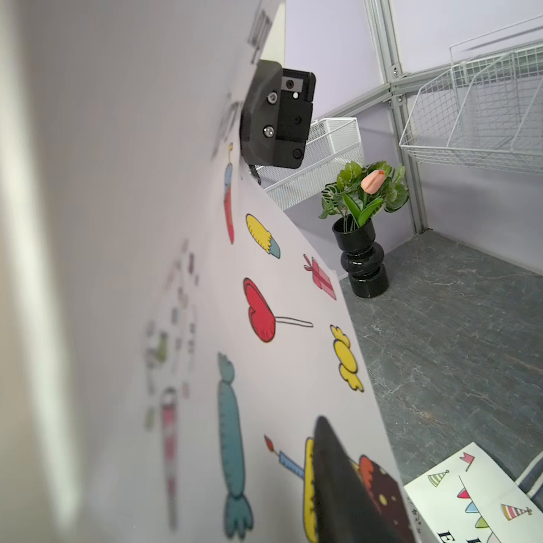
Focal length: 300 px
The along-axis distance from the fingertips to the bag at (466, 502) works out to 0.15 m.
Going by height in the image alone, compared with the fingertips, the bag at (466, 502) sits lower.
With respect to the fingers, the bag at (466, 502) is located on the right.
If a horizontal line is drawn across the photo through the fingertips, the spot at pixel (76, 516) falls below it.
